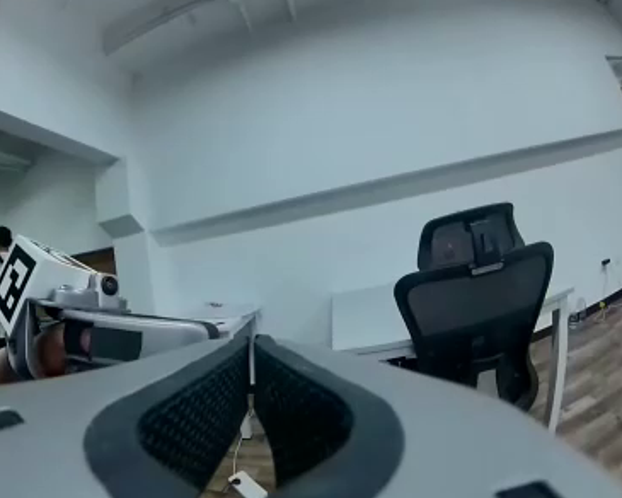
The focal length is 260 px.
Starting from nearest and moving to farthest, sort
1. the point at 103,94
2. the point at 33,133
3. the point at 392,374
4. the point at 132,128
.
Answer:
1. the point at 392,374
2. the point at 33,133
3. the point at 103,94
4. the point at 132,128

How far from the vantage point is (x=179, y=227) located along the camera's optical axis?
1.83 m

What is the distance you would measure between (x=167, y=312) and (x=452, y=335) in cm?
195.4

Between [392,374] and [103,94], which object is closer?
[392,374]

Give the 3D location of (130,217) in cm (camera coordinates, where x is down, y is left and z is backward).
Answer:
(-21.0, 137.3, -165.0)

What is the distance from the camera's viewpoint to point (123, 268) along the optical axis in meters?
1.79

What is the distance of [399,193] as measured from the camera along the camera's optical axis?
1.80 meters

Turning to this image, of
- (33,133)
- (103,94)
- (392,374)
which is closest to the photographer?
(392,374)

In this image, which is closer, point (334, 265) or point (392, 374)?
point (392, 374)

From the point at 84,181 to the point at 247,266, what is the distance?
6.226 feet

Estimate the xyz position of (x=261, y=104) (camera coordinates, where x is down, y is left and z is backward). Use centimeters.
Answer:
(-106.7, 33.8, -169.5)

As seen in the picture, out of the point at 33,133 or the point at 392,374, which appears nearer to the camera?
the point at 392,374

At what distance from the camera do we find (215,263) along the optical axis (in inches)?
74.94

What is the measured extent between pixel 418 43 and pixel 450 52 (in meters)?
0.27

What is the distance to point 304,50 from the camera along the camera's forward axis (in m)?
1.65

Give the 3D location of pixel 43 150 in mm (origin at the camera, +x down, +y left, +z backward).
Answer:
(-1076, 3131, -1876)

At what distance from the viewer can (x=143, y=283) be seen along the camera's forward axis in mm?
1783

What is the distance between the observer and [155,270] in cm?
183.0

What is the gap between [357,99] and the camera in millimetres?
1665

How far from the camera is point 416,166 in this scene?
167.4cm

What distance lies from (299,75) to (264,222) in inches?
45.19

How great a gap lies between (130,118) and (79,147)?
628mm

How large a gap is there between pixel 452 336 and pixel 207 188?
1712 millimetres
